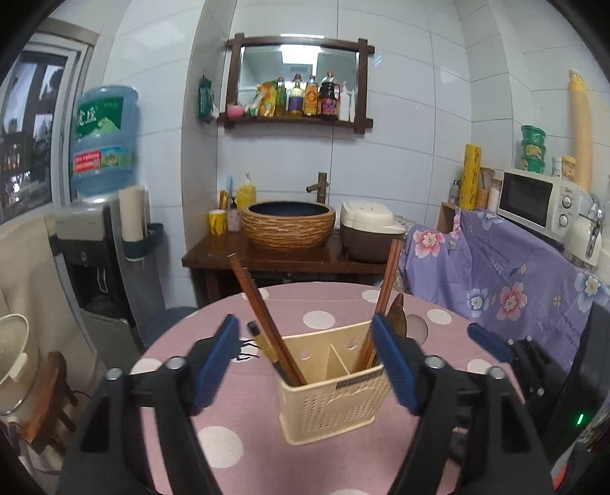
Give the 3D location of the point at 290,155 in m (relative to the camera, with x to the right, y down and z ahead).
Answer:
(-0.078, -0.512, 1.113)

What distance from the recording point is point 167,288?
916mm

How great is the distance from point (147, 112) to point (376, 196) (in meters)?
1.186

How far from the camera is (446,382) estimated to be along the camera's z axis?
0.213 feet

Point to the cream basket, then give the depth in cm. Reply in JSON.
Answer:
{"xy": [332, 407], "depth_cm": 21.3}

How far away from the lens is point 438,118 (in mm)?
1032

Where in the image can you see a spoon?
(397, 320)

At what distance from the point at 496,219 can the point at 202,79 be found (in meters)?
1.420

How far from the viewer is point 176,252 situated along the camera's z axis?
85.5 cm

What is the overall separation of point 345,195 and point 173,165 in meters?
0.852

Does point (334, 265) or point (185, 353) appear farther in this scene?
point (334, 265)

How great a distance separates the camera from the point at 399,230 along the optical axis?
776 millimetres

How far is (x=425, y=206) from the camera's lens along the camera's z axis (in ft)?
4.074

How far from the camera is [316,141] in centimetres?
109.3

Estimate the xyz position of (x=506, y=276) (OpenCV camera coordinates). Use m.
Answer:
(0.817, 0.085, 0.688)

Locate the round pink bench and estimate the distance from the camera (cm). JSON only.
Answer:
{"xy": [343, 300], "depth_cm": 59.7}

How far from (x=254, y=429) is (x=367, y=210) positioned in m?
0.731

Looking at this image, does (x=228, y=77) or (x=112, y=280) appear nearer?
(x=112, y=280)

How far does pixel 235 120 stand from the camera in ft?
3.155

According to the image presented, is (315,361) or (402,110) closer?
(315,361)
